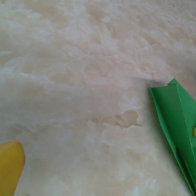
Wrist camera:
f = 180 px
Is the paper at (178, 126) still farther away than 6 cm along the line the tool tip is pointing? yes
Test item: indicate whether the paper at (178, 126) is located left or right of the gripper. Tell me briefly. Right, that's it.
